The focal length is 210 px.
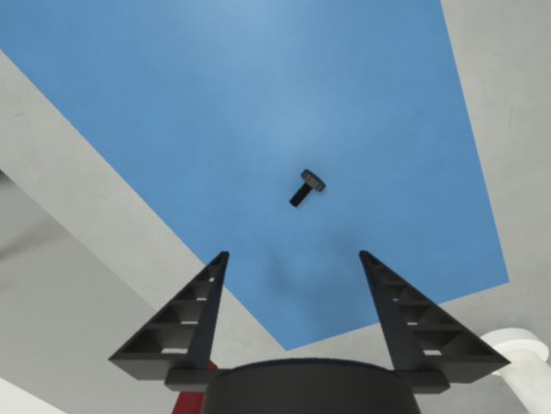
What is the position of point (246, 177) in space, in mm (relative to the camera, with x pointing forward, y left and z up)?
(240, 33, 34)

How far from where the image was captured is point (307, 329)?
34.3cm

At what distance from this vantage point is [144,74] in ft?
0.672

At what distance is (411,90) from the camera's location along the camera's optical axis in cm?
19.5

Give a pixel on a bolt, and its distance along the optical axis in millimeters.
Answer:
(307, 187), 221 millimeters

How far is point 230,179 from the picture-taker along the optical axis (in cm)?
24.3

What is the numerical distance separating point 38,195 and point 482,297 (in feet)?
2.037

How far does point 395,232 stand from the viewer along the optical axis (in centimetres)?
25.6

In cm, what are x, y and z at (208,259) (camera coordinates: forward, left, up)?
(29.5, 9.6, -7.6)

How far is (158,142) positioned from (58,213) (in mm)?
192

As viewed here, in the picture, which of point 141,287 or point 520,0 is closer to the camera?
point 520,0

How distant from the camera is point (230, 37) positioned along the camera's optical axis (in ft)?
0.617

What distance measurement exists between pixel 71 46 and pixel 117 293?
2.079 meters

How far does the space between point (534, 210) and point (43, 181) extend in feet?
1.923

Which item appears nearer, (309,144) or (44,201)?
(309,144)

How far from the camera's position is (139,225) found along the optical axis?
0.280 metres

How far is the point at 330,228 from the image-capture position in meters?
0.260
